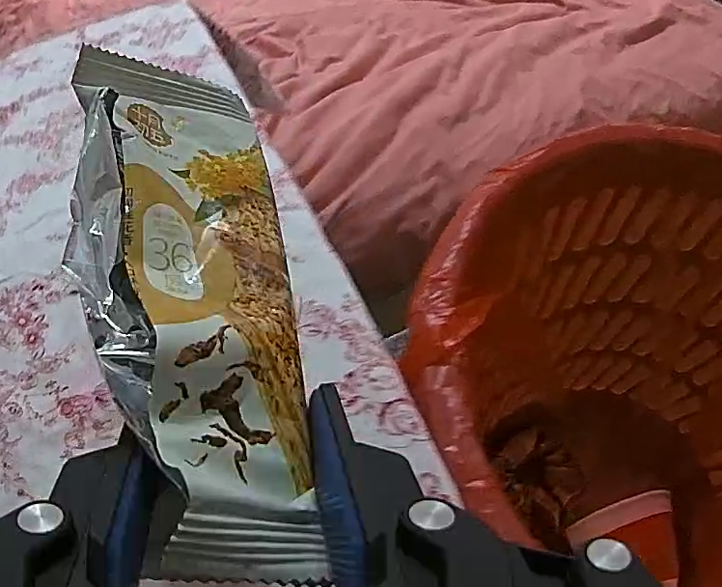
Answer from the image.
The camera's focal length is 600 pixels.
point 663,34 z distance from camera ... 87 cm.
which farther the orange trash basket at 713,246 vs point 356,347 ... The orange trash basket at 713,246.
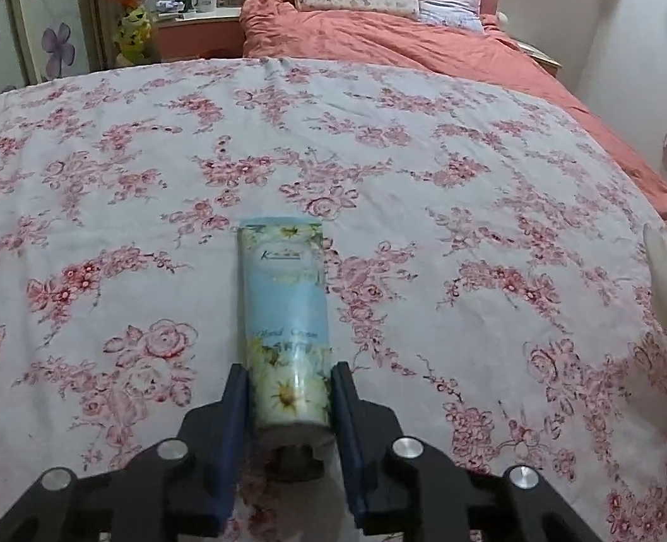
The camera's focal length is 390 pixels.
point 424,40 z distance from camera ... 146 cm.
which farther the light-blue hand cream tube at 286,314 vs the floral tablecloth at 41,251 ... The floral tablecloth.
